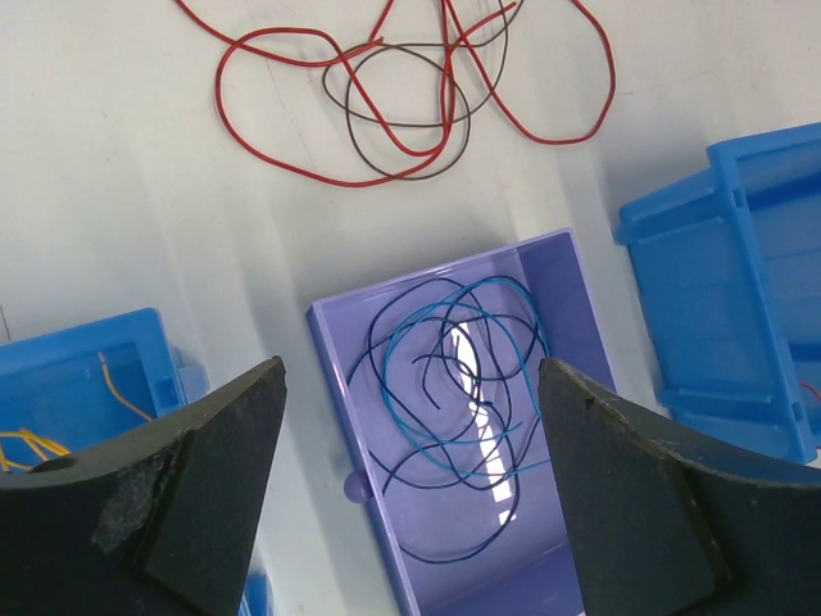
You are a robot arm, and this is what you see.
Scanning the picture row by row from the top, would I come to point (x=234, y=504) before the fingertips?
No.

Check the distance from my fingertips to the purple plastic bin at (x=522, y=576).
Distance is 10.7 inches.

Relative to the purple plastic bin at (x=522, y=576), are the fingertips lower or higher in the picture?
The fingertips are higher in the picture.

